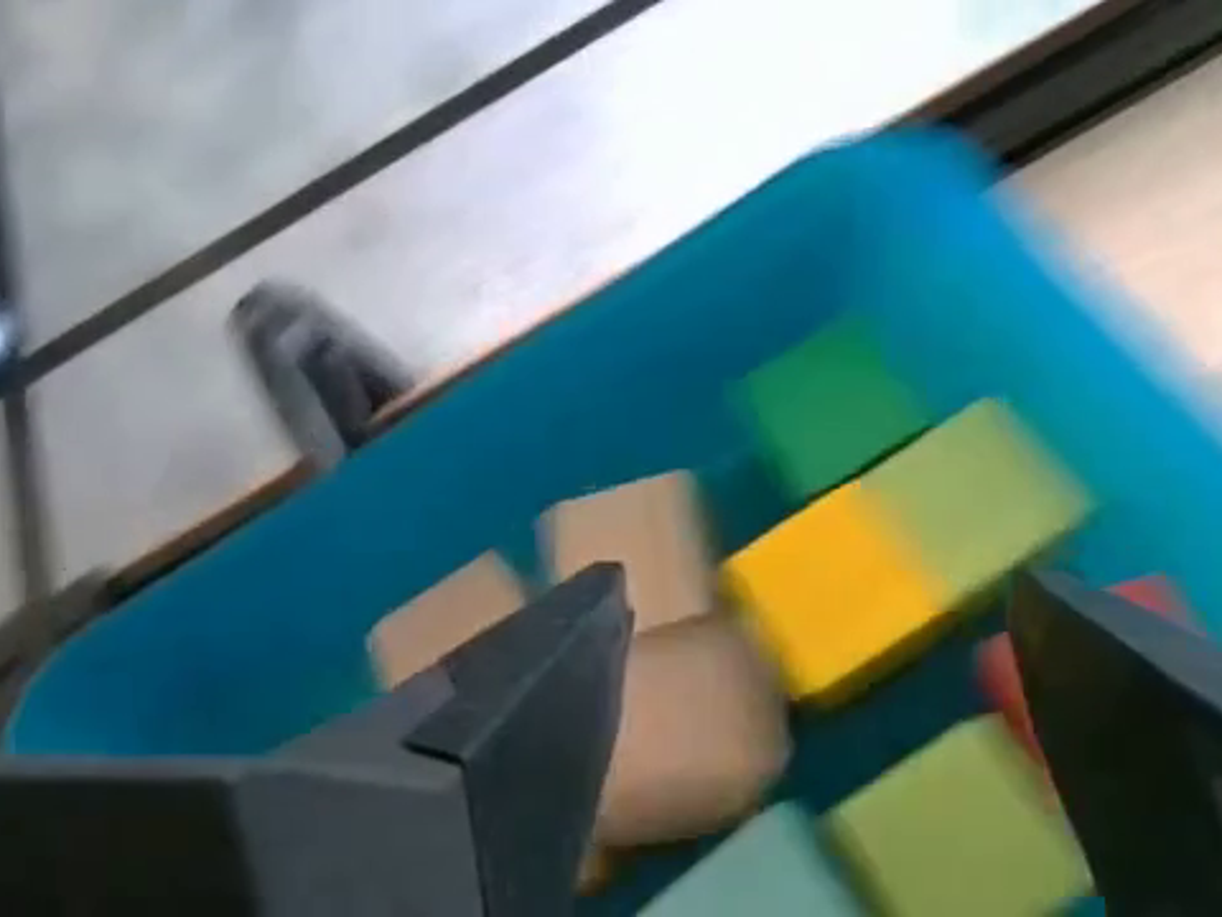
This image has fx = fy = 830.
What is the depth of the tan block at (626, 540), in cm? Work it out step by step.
Physical size ~ 2.9 cm
Endpoints: (612, 490), (651, 628)
Size in the image = sqrt((651 - 612)**2 + (628 - 490)**2) = 143 px
Depth = focal length * physical size / size in the image = 830 * 2.9 / 143 = 16.8 cm
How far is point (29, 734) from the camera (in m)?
0.134
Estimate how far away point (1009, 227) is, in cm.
12.7
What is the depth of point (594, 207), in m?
1.334
